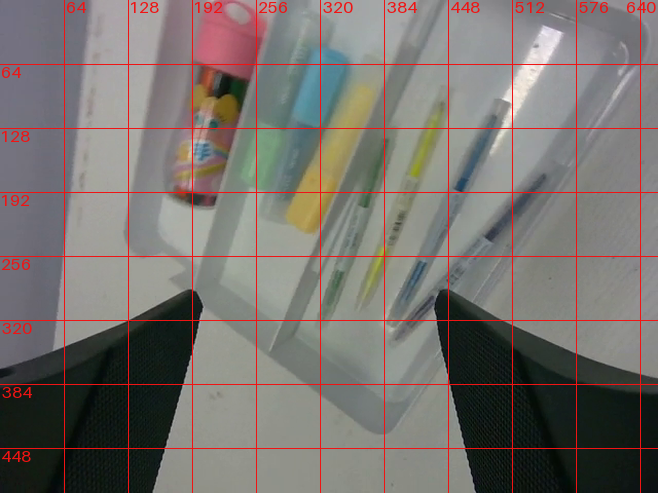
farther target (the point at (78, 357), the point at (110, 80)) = The point at (110, 80)
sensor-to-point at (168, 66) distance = 28.3 centimeters
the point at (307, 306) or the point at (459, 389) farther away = The point at (307, 306)
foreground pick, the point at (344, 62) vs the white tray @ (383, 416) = The point at (344, 62)
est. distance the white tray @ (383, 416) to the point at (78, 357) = 23.6 centimeters
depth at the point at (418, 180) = 24.7 centimeters
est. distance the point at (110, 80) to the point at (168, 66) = 10.2 centimeters
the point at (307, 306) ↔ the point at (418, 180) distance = 12.7 centimeters
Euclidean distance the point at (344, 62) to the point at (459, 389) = 19.8 centimeters
